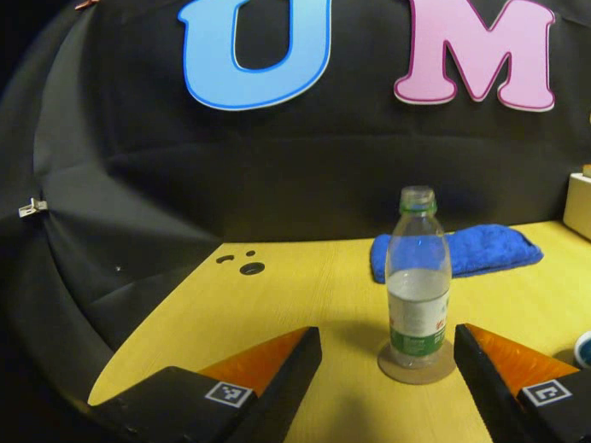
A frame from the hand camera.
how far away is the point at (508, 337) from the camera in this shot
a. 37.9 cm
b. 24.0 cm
b. 24.0 cm
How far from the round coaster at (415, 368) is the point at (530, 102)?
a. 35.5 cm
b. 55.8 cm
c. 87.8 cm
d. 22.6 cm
b. 55.8 cm
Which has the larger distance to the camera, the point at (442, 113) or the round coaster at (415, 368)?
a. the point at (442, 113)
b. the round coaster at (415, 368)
a. the point at (442, 113)
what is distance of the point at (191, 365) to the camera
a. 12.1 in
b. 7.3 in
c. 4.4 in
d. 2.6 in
a. 12.1 in
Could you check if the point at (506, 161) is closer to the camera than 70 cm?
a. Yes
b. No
a. Yes
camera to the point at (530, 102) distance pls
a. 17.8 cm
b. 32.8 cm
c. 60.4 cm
b. 32.8 cm
